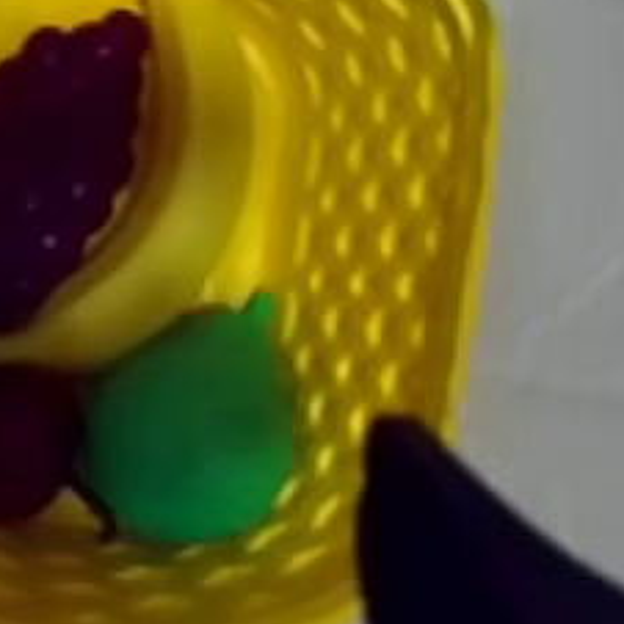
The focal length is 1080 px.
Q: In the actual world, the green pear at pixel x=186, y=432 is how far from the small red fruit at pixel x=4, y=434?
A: That's roughly 5.3 cm.
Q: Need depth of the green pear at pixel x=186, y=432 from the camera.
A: Estimated at 30.2 cm.
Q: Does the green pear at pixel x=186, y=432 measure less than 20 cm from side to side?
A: yes
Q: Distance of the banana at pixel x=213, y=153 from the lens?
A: It's 34.4 cm away.
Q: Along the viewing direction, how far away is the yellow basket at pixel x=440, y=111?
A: That's 30.8 cm.
